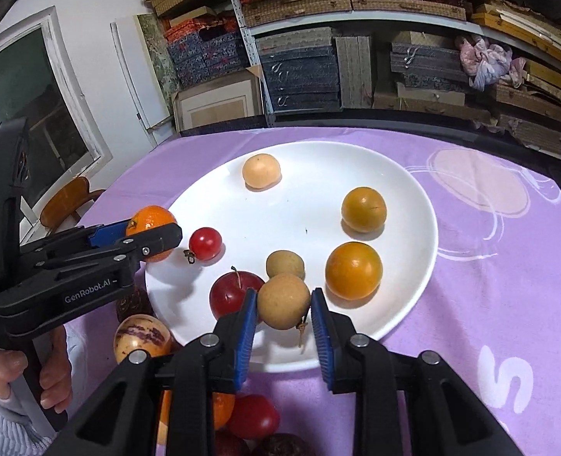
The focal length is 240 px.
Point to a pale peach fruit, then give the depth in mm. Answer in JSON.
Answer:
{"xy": [260, 171], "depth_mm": 265}

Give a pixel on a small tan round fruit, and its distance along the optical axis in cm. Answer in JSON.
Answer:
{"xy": [283, 300], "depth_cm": 10.9}

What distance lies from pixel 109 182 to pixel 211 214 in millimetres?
1260

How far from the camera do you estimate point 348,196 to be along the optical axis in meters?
0.188

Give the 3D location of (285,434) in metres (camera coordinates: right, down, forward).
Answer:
(0.003, 0.116, 0.096)

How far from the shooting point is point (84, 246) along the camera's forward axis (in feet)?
0.468

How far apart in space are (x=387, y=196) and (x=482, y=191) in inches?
5.65

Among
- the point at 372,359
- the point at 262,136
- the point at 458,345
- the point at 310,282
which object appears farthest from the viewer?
the point at 262,136

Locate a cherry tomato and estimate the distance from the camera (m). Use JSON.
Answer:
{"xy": [206, 244], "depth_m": 0.199}

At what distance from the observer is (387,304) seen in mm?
131

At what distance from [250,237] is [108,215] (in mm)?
341

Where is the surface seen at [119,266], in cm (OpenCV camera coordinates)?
(-7.8, 1.8, 9.5)

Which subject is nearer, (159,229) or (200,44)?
(159,229)

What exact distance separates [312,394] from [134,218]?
18.1 centimetres

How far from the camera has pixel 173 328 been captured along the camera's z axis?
13.9 centimetres

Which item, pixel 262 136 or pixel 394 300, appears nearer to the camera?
pixel 394 300

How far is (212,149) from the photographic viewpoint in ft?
1.459

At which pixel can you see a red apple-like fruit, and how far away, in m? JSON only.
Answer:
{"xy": [233, 292], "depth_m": 0.140}

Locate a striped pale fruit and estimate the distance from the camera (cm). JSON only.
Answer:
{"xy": [142, 338], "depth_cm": 10.5}

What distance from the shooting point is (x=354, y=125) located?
1111 millimetres

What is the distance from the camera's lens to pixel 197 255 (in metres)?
0.200

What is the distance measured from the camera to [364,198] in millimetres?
177
